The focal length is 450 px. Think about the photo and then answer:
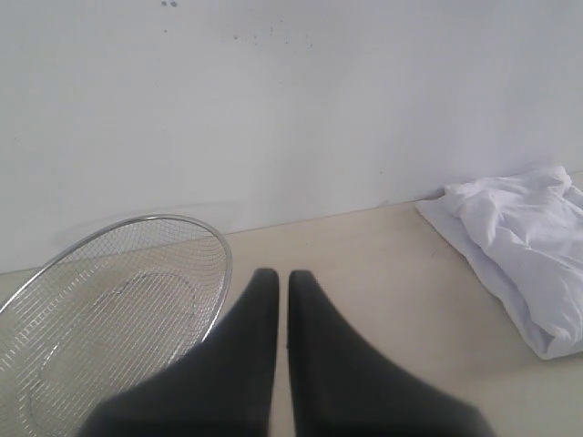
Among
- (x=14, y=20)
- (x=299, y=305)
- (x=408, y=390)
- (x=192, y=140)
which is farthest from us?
(x=192, y=140)

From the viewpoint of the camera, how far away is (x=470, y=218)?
0.639 metres

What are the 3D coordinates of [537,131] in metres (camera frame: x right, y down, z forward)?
(0.383, -0.103, 0.698)

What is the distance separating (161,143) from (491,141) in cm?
48.3

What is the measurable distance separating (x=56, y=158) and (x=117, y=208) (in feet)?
0.329

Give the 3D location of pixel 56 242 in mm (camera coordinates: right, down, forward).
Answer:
(-312, 59, 604)

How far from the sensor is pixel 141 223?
611 millimetres

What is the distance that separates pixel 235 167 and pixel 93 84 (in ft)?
0.645

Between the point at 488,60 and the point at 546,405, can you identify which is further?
the point at 488,60

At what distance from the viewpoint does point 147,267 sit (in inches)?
24.02

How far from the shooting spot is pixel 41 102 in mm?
482

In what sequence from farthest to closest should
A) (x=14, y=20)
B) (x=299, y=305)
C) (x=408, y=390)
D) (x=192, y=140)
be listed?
1. (x=192, y=140)
2. (x=14, y=20)
3. (x=299, y=305)
4. (x=408, y=390)

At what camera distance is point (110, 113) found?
20.04 inches

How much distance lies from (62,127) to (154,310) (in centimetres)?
23.7

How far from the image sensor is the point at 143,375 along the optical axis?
1.558 ft

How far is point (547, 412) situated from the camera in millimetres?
438

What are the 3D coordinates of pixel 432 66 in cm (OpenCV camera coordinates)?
(18.1, -16.7, 57.3)

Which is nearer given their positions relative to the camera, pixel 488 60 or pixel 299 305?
pixel 299 305

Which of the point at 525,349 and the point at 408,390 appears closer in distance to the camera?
the point at 408,390

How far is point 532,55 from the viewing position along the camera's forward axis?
60.0 centimetres

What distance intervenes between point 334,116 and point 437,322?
284mm

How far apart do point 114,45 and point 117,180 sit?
0.572 feet

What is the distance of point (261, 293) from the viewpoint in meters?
0.096
